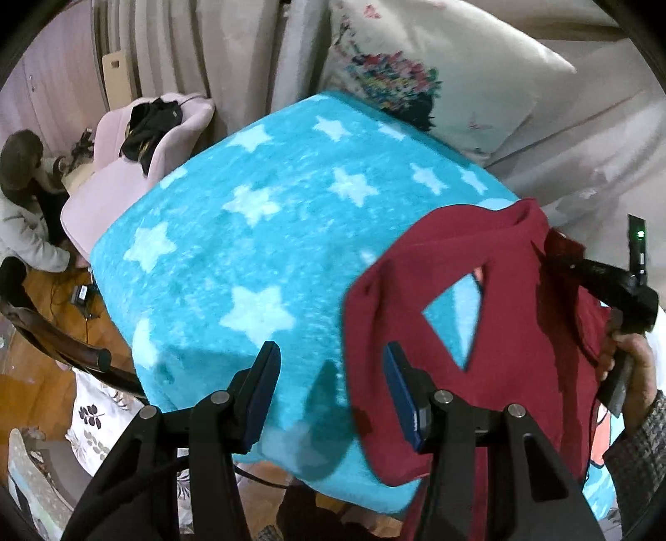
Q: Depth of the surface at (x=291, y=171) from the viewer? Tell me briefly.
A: Seen from the camera, the surface at (x=291, y=171) lies at a depth of 0.257 m.
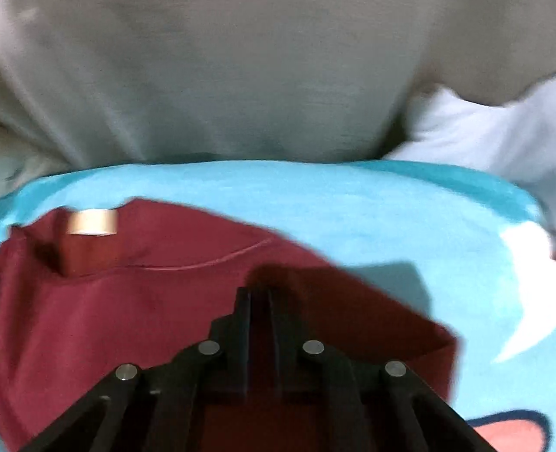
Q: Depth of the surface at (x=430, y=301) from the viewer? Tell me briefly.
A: Seen from the camera, the surface at (x=430, y=301) lies at a depth of 0.118 m.
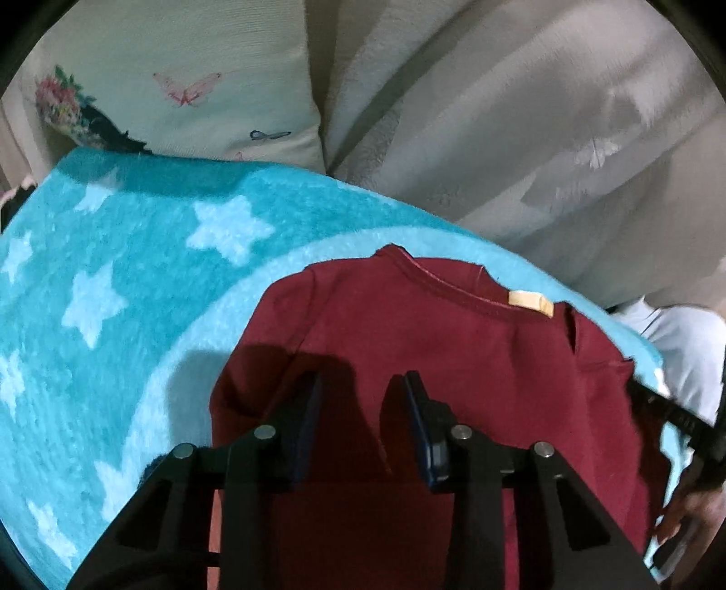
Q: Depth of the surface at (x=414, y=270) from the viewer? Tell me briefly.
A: Seen from the camera, the surface at (x=414, y=270) lies at a depth of 0.145 m.
